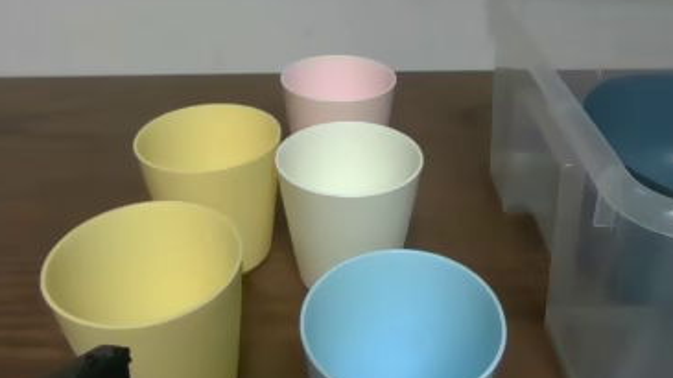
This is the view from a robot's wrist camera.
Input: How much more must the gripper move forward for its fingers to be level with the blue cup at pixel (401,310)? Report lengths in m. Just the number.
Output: 0.139
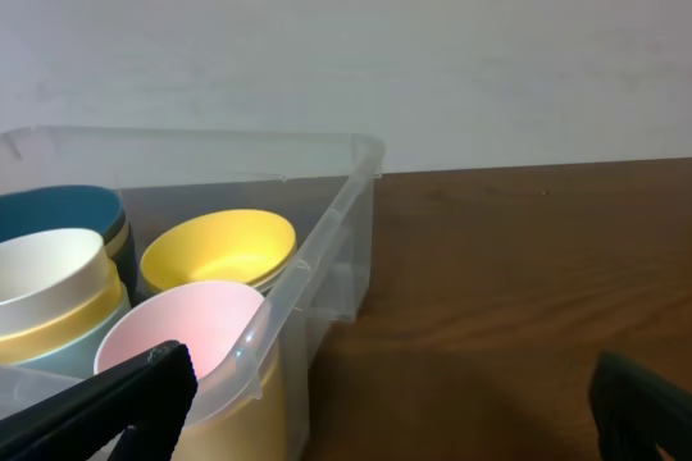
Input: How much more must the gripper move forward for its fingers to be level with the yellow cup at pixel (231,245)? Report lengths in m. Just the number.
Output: 0.246
